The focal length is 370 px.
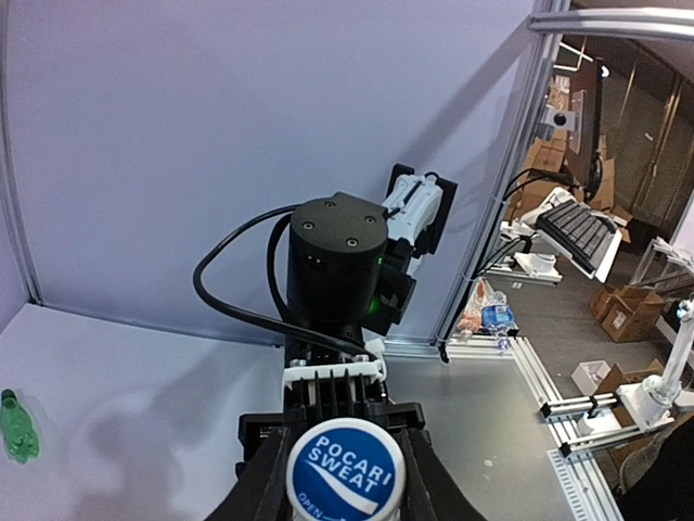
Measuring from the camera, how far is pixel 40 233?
2.083 feet

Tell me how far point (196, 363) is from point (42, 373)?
32.8cm

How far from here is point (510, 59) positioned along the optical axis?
0.545 meters

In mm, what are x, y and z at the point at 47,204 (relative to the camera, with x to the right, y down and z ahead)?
(-633, -109, 605)

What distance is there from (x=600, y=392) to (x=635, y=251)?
3.341m

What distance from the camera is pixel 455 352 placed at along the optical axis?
0.843m

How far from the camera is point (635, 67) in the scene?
2.879 meters

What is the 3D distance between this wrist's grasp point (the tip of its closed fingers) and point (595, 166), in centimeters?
53.4

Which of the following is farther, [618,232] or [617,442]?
[618,232]

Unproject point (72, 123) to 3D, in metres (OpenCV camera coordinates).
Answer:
(-0.513, -0.249, 0.534)

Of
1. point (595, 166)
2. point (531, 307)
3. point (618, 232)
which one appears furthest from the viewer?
point (531, 307)

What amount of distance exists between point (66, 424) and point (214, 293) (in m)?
0.404

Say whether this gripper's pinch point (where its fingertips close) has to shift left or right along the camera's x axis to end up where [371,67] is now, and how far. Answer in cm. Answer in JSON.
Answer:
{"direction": "right", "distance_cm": 4.4}

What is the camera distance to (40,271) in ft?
2.237

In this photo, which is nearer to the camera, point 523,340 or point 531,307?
point 523,340

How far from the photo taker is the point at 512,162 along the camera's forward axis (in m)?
0.627

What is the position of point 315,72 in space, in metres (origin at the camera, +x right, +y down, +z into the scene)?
(-0.047, -0.296, 0.546)

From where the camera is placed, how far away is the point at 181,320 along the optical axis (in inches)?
30.29

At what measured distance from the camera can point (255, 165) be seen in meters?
0.617

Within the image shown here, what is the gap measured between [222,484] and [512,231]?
734 millimetres

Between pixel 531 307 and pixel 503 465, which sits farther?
pixel 531 307

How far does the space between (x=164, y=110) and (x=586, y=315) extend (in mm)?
3259

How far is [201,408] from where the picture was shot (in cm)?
58.1

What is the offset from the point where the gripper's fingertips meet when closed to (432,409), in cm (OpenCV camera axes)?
(17.4, 25.4, 58.6)

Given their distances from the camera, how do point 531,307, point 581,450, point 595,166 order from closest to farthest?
1. point 595,166
2. point 581,450
3. point 531,307

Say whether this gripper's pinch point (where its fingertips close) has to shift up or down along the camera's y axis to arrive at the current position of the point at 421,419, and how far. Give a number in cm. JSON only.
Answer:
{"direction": "down", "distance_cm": 3.4}

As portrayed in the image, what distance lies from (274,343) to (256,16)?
0.645 metres
